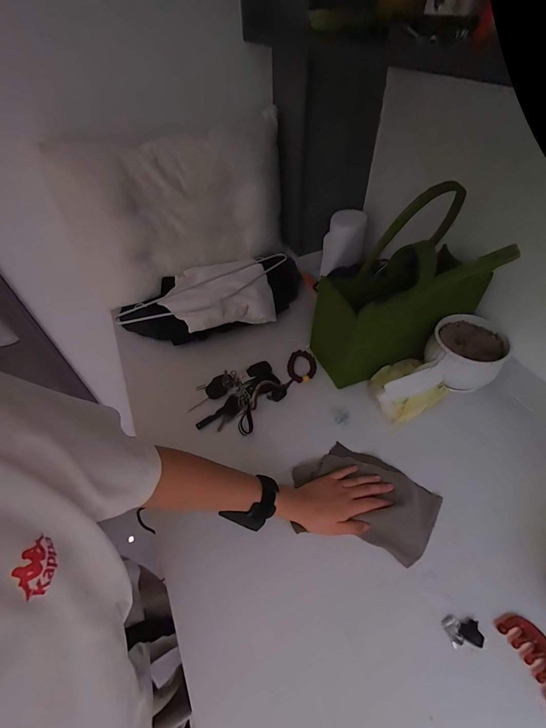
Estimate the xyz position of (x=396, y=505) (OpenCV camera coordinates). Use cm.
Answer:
(18.8, 21.5, 49.1)

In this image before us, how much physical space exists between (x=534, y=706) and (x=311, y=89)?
1.020 meters

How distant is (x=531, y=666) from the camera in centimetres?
38.3

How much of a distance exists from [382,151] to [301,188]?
0.700 feet

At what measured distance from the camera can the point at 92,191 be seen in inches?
23.14

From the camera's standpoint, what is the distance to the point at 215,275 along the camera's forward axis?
802 mm

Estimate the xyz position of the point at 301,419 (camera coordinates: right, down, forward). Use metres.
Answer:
(0.057, 0.110, 0.639)

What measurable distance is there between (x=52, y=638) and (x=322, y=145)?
36.79 inches

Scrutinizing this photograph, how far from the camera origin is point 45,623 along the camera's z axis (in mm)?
217

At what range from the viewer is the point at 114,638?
0.300 meters

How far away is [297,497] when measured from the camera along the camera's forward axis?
19.60 inches

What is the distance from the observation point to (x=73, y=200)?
604 millimetres

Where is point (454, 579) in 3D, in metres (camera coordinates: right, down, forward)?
(0.251, 0.297, 0.445)

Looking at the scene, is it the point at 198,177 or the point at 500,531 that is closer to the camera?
the point at 500,531

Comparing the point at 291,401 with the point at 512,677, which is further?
the point at 291,401

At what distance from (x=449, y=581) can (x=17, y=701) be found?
0.478 m

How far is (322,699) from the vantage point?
40.4 centimetres

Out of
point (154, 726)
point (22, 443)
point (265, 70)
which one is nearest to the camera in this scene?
point (22, 443)

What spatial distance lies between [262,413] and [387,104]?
0.736 meters

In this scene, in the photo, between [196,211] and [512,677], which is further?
[196,211]

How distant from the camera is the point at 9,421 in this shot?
0.201 metres

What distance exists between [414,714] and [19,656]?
0.426m

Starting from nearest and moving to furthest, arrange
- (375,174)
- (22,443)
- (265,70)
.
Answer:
(22,443) → (265,70) → (375,174)
